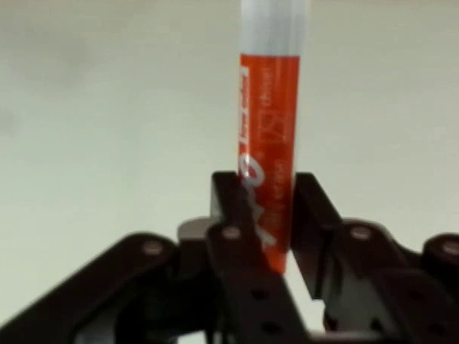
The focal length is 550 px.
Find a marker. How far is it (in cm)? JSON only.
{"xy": [269, 123], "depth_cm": 14.8}
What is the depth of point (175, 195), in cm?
111.3
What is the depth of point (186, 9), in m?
1.059
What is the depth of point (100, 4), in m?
1.045
